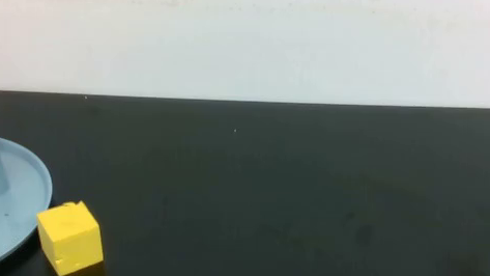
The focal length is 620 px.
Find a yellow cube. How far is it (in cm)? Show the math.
Pixel: (69, 232)
Edge pixels: (59, 206), (81, 268)
Apparent span = √((81 − 59)² + (268 − 206)²) = 66 px
Real span ≈ 4.0 cm
Depth = focal length × real span ÷ apparent span = 620 × 4.0 ÷ 66 = 37.6 cm
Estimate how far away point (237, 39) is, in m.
0.515
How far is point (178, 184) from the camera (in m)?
0.453
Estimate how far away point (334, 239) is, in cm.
42.1
